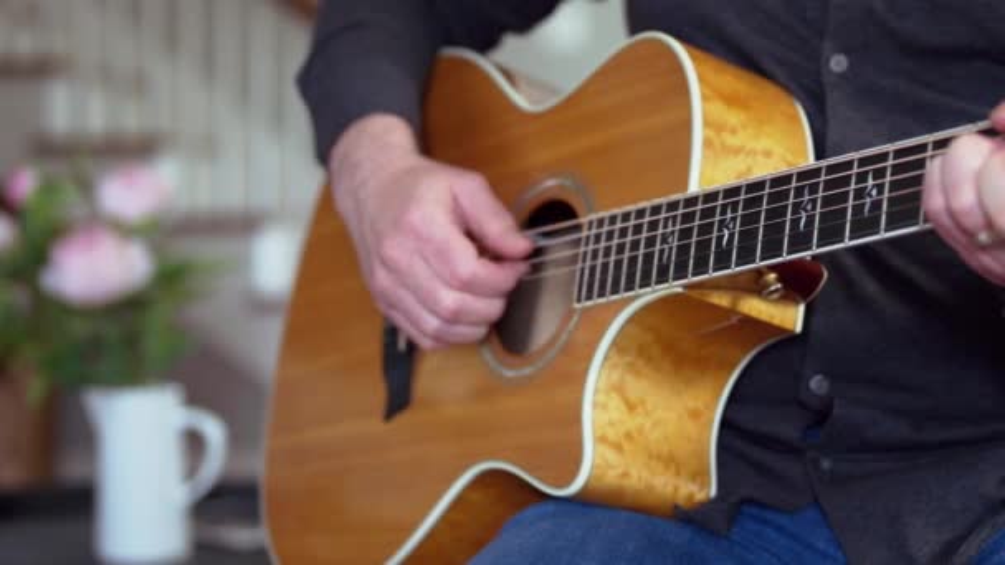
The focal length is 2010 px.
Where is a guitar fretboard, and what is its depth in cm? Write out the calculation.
Pixel: (757, 222)
Endpoints: (579, 268), (989, 132)
Apparent size = √((989 − 579)² + (268 − 132)²) = 432 px
Actual size ≈ 24.0 cm
Depth = focal length × actual size ÷ apparent size = 2010 × 24.0 ÷ 432 = 111.7 cm
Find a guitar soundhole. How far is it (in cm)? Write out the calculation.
Pixel: (542, 281)
Endpoints: (523, 354), (566, 202)
Apparent size = √((566 − 523)² + (354 − 202)²) = 158 px
Actual size ≈ 10.5 cm
Depth = focal length × actual size ÷ apparent size = 2010 × 10.5 ÷ 158 = 133.6 cm
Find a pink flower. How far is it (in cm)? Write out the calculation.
Pixel: (96, 266)
Endpoints: (40, 276), (152, 260)
Apparent size = √((152 − 40)² + (276 − 260)²) = 113 px
Actual size ≈ 11.3 cm
Depth = focal length × actual size ÷ apparent size = 2010 × 11.3 ÷ 113 = 201.0 cm
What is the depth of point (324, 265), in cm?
157.9
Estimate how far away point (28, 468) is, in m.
2.770
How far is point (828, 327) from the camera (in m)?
1.210
